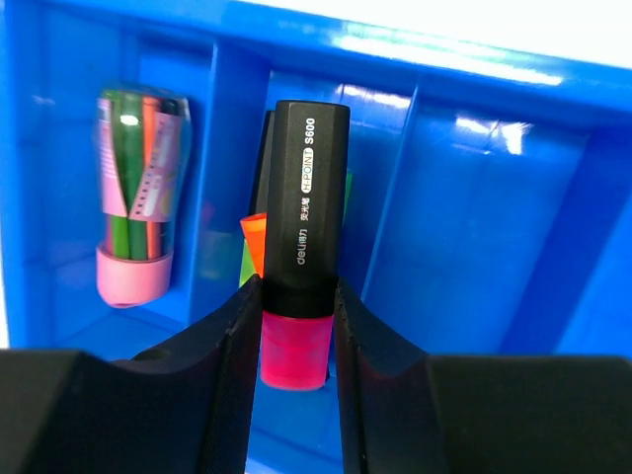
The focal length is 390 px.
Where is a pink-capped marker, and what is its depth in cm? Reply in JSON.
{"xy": [310, 140], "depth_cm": 12.1}
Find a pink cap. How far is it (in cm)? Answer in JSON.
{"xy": [294, 345], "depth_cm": 13.6}
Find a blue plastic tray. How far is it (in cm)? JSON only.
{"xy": [488, 231], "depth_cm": 20.1}
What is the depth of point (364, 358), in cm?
7.4
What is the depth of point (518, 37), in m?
0.176
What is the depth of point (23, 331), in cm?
19.9
